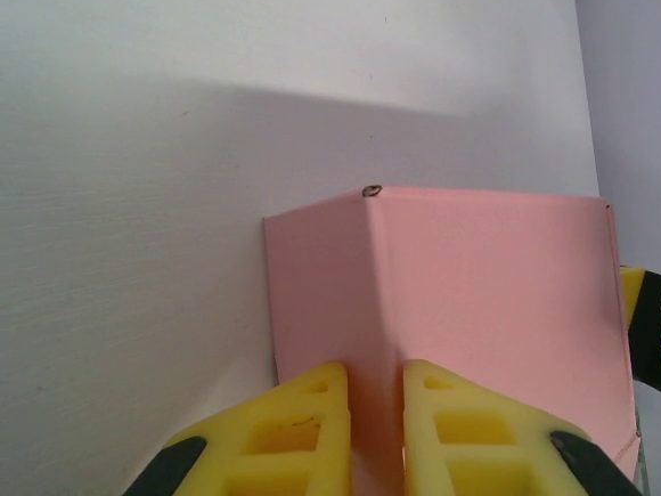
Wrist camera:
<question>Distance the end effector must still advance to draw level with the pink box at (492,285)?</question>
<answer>1.2 inches</answer>
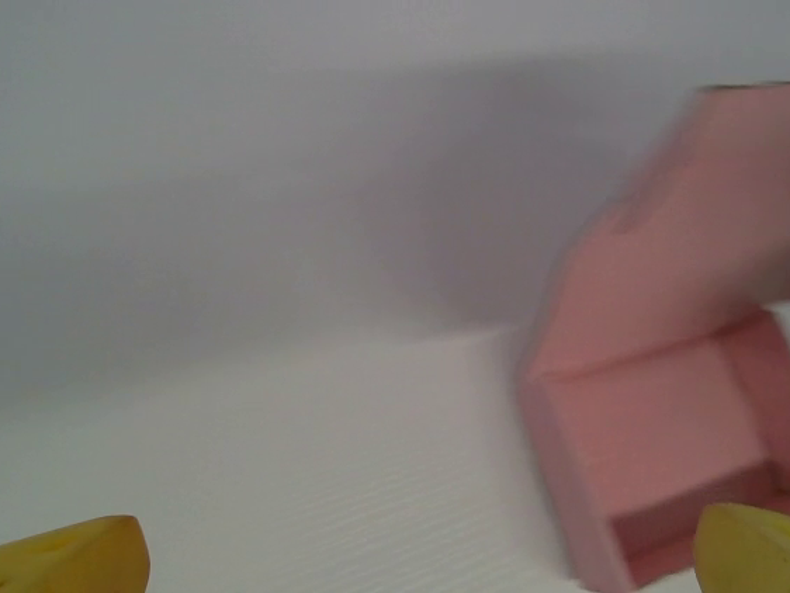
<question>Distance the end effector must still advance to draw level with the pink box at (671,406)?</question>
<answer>7.9 inches</answer>
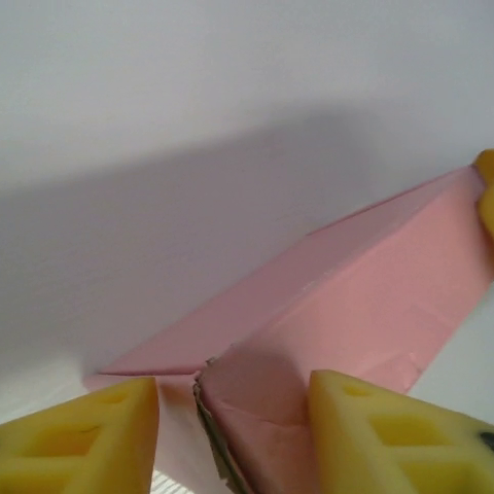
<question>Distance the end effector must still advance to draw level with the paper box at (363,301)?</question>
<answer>1.1 inches</answer>
